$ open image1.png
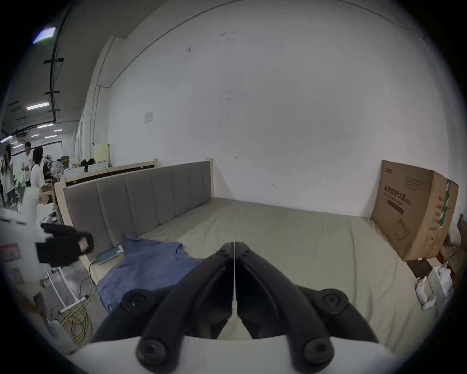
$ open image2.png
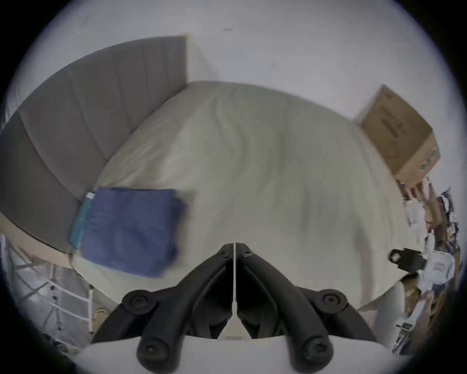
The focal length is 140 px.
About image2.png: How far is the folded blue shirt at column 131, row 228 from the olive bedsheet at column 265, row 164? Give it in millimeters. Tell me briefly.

About 361 mm.

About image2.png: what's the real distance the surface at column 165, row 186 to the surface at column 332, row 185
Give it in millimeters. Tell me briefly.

Roughly 477 mm in a straight line.

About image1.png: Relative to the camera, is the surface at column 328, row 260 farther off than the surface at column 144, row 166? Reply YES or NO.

NO

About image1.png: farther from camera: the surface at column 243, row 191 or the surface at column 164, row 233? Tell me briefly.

The surface at column 243, row 191 is deeper.

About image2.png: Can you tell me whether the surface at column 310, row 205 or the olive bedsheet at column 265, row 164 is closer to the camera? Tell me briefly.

Should be the surface at column 310, row 205.

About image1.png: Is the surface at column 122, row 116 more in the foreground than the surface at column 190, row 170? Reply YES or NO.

NO

